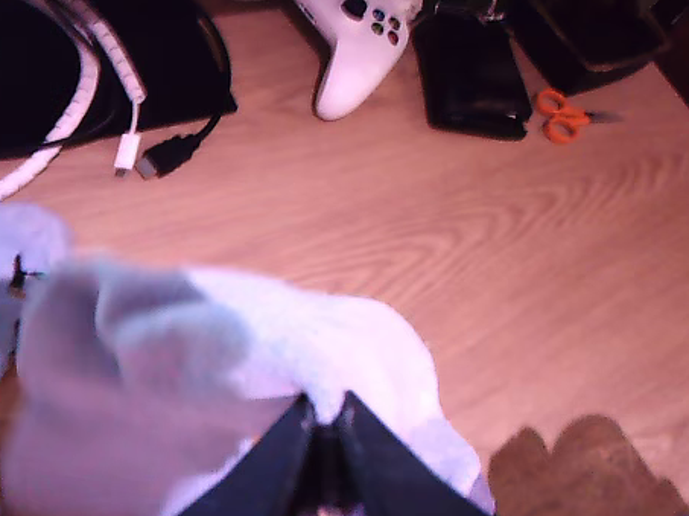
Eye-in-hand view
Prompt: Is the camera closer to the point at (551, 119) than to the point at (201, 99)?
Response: no

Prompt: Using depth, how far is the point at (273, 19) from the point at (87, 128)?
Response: 19.1 cm

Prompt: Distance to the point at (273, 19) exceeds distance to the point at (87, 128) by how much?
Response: 11.3 cm

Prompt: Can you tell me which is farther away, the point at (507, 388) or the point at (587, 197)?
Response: the point at (587, 197)

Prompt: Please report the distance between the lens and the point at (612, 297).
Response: 55.2 cm

